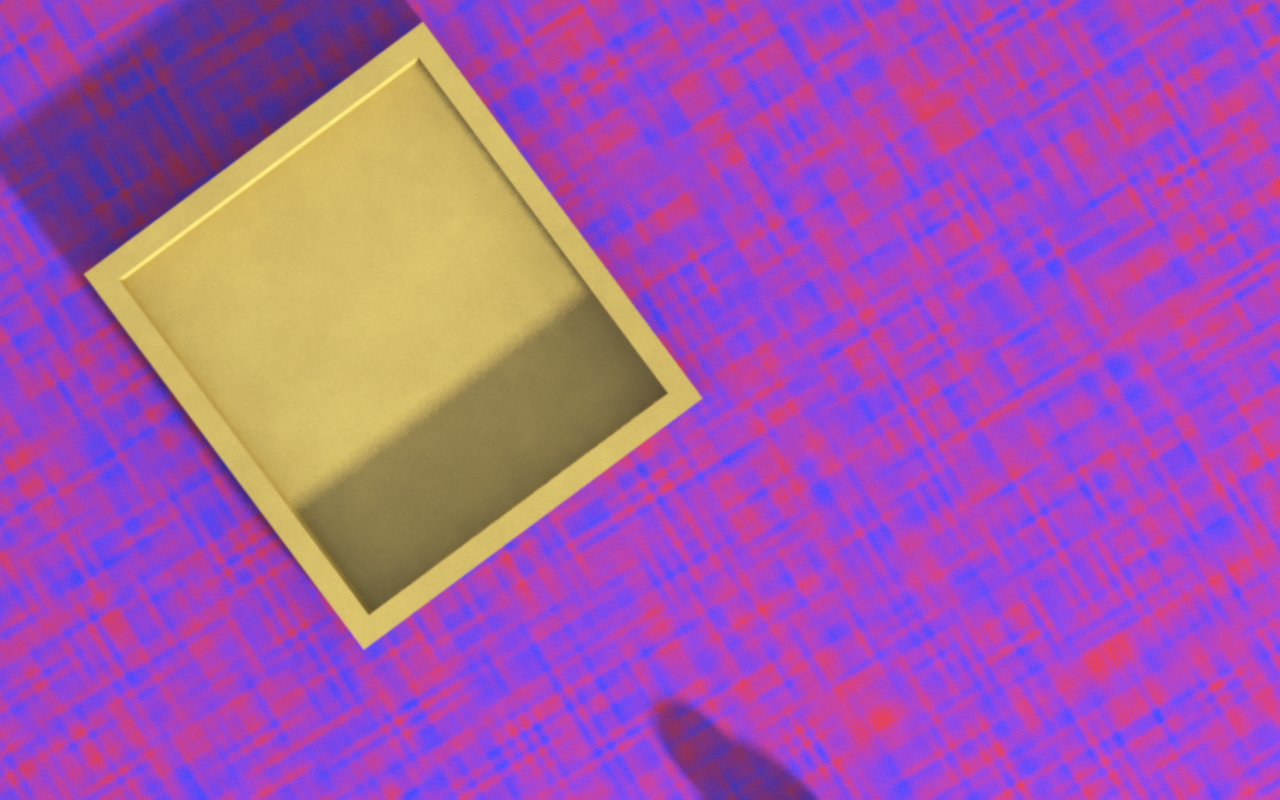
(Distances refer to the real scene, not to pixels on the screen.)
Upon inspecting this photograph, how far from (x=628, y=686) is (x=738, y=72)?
0.499ft

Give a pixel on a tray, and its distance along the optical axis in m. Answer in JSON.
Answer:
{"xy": [393, 335], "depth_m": 1.230}

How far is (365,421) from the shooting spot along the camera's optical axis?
1.231 metres

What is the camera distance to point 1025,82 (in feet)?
4.043

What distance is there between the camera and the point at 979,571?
1235 millimetres

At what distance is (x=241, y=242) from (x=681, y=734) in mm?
161

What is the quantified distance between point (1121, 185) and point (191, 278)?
22.8 centimetres

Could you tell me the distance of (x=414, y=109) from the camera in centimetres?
122.9

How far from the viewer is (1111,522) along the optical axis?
1.235 metres

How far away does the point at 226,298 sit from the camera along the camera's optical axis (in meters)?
1.230

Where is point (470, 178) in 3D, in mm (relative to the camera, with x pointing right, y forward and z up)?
(-41, 1230, 54)

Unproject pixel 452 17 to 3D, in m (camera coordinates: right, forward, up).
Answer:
(-0.046, 1.232, 0.093)

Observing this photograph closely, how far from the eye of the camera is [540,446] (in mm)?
1231

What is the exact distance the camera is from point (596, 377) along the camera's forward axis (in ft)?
4.038

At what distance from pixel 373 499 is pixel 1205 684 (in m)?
0.208
